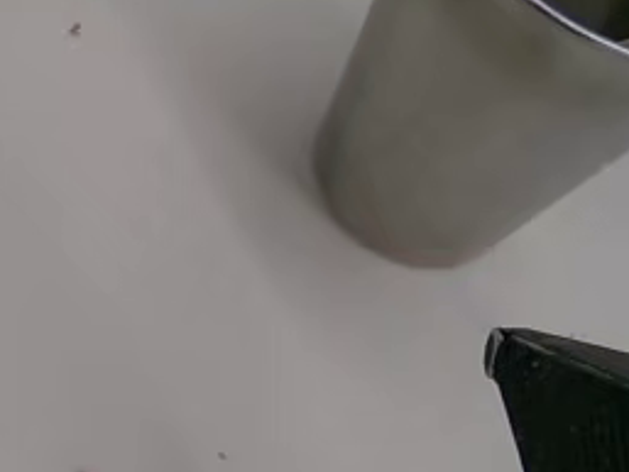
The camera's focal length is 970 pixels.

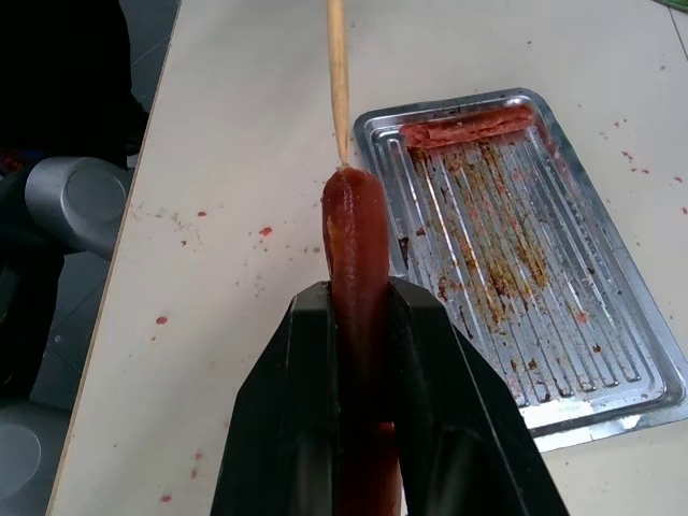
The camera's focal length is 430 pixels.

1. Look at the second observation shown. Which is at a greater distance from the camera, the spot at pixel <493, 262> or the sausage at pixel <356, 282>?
The spot at pixel <493, 262>.
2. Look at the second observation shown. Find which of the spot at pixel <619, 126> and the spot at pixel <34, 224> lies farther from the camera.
The spot at pixel <34, 224>.
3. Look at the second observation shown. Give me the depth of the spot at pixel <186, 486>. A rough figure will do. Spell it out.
Twenty-two centimetres.
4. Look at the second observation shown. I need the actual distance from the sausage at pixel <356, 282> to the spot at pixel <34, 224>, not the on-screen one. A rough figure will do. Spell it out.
Forty-three centimetres.
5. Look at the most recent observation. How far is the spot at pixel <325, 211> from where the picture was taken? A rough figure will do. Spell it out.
Nine centimetres.
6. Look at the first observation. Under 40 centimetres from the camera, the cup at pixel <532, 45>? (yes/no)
Yes.
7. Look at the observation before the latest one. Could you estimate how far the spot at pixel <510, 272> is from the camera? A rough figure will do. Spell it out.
Twenty-four centimetres.
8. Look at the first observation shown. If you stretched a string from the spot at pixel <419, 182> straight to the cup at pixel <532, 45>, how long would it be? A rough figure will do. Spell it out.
Five centimetres.
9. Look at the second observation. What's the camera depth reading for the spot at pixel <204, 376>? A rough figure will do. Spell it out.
Twenty-four centimetres.
